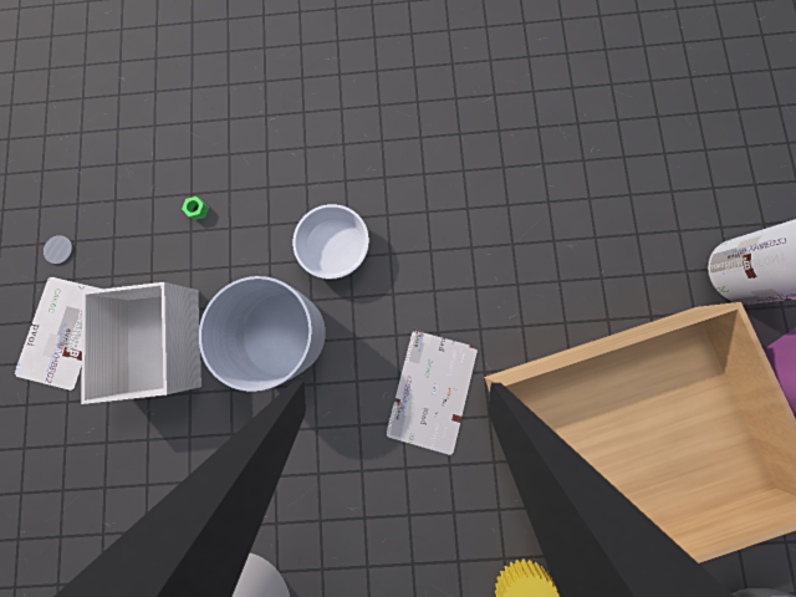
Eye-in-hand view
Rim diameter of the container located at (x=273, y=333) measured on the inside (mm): 73
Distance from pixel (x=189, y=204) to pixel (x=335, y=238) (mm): 130
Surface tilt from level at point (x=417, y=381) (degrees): 0
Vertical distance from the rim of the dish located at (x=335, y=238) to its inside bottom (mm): 14
